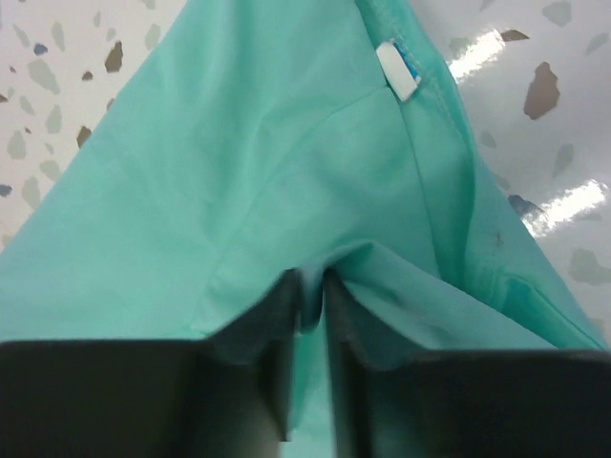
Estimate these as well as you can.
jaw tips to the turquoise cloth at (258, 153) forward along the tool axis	2.9 in
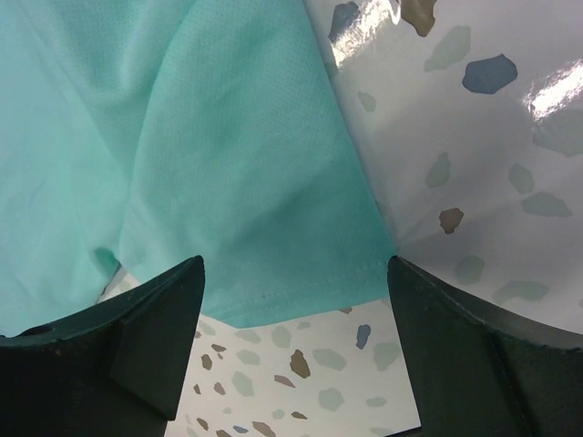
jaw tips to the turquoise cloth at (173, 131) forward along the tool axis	1.9 in
